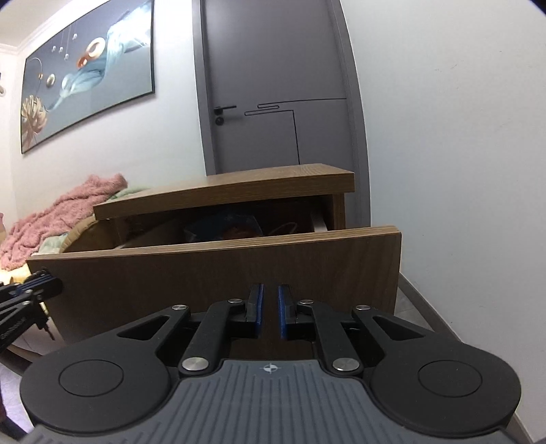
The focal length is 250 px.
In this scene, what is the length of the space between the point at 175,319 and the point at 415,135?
95.9 cm

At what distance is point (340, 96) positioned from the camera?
1.302 meters

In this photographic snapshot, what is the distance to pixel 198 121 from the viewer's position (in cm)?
130.8

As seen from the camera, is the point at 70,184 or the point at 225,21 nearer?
the point at 225,21

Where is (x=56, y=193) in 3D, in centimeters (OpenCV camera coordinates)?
(-164.6, -28.4, 141.6)

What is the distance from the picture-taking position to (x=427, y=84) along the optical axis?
0.600 m

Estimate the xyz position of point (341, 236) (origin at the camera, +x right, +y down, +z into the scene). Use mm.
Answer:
(37, 3, 133)

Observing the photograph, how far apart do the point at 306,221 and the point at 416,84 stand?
0.678 m

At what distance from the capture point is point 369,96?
1.120 metres

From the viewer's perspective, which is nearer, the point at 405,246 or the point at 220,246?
the point at 220,246

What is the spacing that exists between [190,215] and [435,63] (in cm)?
79.4

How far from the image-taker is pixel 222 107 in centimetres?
132.1

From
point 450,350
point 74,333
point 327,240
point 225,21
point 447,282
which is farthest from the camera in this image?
point 225,21

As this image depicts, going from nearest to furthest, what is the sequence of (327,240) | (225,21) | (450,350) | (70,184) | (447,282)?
(450,350)
(327,240)
(447,282)
(225,21)
(70,184)

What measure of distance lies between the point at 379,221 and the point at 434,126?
28.69 inches

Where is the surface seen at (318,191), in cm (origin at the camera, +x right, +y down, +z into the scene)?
(5.4, -4.7, 29.8)

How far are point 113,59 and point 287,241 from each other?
71.94 inches

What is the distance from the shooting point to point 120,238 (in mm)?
373

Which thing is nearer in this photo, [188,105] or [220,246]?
[220,246]

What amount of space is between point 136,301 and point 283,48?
1547mm

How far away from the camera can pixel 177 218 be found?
1.595 feet

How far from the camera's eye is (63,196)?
96.8cm

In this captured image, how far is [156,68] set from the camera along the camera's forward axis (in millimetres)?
1197
